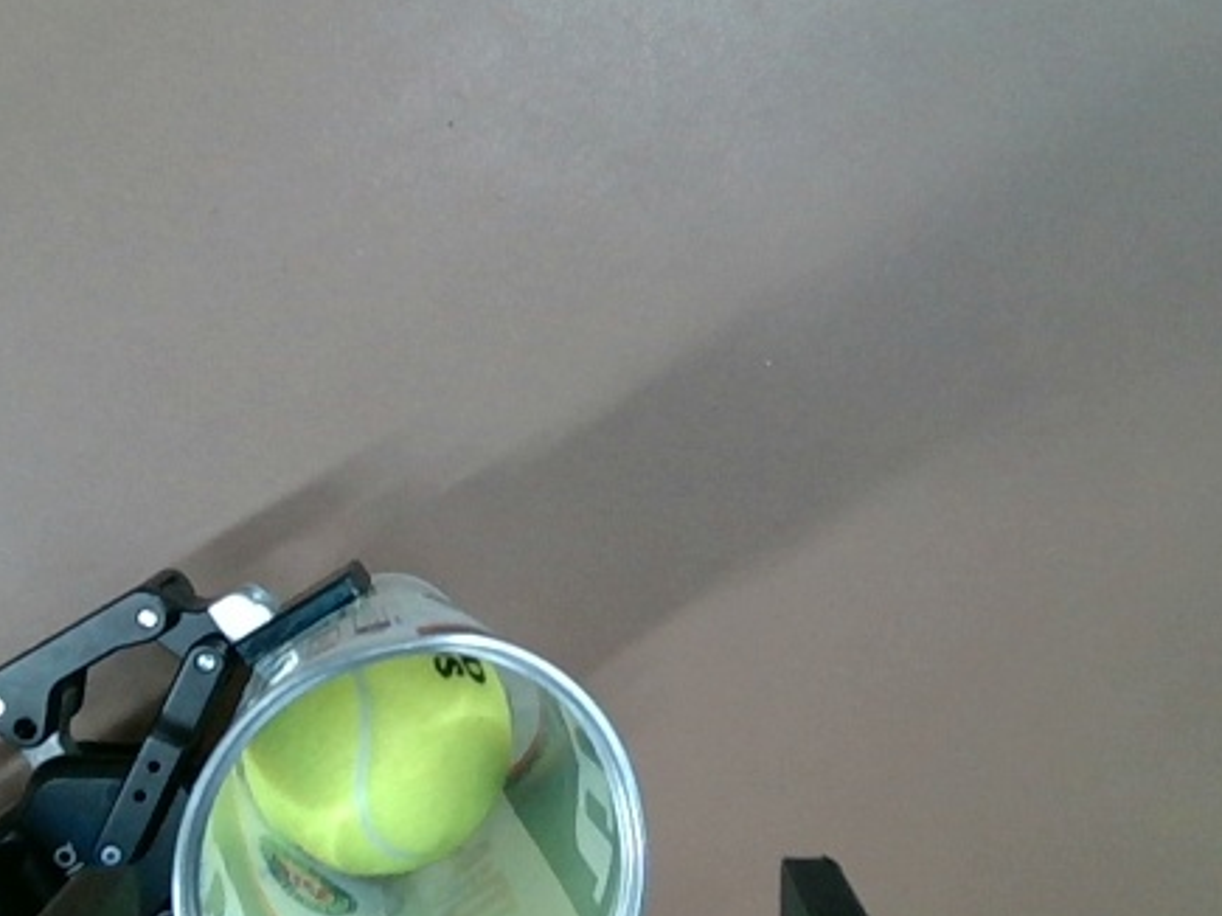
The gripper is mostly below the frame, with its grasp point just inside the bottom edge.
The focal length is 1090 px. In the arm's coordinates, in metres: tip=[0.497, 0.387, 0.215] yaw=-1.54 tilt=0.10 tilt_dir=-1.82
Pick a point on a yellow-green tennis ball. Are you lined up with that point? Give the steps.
Yellow-green tennis ball: at (380, 768)
Going straight down, the gripper lands at: (446, 699)
Offset right in the image ~ -0.014 m
Offset up in the image ~ -0.014 m
Image right, in the arm's axes = (cos(yaw), sin(yaw)) = (cos(-1.54), sin(-1.54)) = (0.031, -1.000)
Image up, in the arm's axes = (-sin(yaw), cos(yaw)) = (1.000, 0.031)
Move = offset right * image right + offset up * image up = -0.014 * (0.031, -1.000) + (-0.014) * (1.000, 0.031) = (-0.014, 0.014) m
New position = tip + move = (0.497, 0.387) + (-0.014, 0.014) = (0.483, 0.401) m
Length of the move = sqrt((-0.014)**2 + 0.014**2) = 0.01980 m
Lined up (within 0.02 m)? 0.01980 < 0.02, so yes
